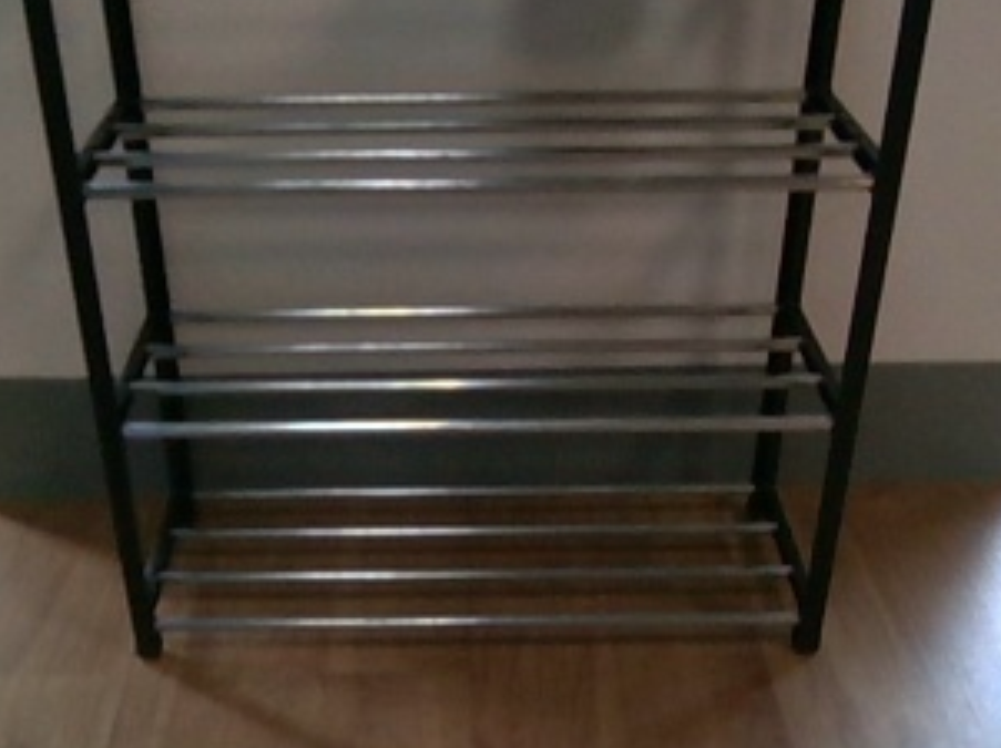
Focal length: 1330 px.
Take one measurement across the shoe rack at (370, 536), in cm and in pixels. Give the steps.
True span ≈ 49.2 cm
Edges: (53, 194), (897, 182)
Span in pixels = √((897 − 53)² + (194 − 182)²) = 844 px
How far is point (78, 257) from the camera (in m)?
0.803
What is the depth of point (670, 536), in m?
1.075
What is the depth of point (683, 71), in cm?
93.9
